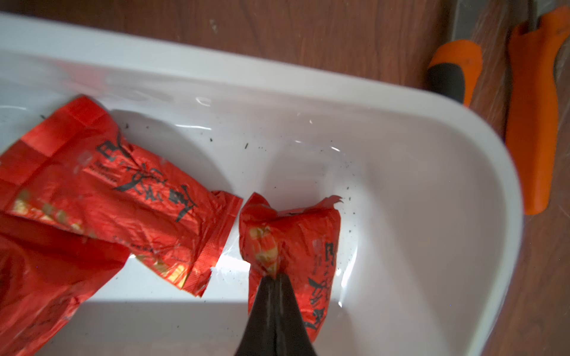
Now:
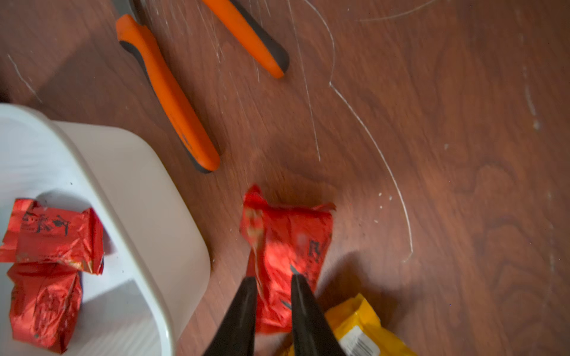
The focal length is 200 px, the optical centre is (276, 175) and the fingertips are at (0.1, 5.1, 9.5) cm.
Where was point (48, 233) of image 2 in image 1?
[147, 203]
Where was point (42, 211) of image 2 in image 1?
[156, 164]
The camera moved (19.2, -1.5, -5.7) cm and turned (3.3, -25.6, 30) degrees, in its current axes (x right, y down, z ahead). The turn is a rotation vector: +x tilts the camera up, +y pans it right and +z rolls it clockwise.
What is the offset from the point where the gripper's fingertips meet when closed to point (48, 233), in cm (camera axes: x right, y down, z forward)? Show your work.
In image 1: (147, 203)
Lens distortion: small
With the camera's turn undone = (147, 203) rotated by (-3.3, 25.6, -30) degrees = (275, 242)
Disparity in x = 275 - 48 = 227 px
Pixels from centre = 275 - 276 = -1 px
Depth = (focal length × move right - pixels from centre × move ahead) / disparity = (200 × 19.2 - (-1) × (-5.7)) / 227 = (3840 - 5.7) / 227 = 3834.3 / 227 = 16.9 cm
Right of the camera ≈ -19.3 cm
Down from the camera ≈ 4.6 cm
Offset = (right, down, depth) - fingertips = (-19.3, 4.6, 16.9) - (0.1, 5.1, 9.5) = (-19.4, -0.5, 7.4) cm
Would closing now pinch that exact spot? no
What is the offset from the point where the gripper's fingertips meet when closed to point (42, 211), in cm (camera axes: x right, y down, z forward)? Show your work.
In image 1: (156, 164)
Lens distortion: small
With the camera's turn undone = (156, 164) rotated by (-3.3, 25.6, -30) degrees = (265, 208)
Disparity in x = 265 - 42 = 223 px
Pixels from centre = 265 - 276 = -11 px
Depth = (focal length × move right - pixels from centre × move ahead) / disparity = (200 × 19.2 - (-11) × (-5.7)) / 223 = (3840 - 62.7) / 223 = 3777.3 / 223 = 16.9 cm
Right of the camera ≈ -19.8 cm
Down from the camera ≈ 2.9 cm
Offset = (right, down, depth) - fingertips = (-19.8, 2.9, 16.9) - (0.1, 5.1, 9.5) = (-19.9, -2.2, 7.4) cm
Would closing now pinch that exact spot? no
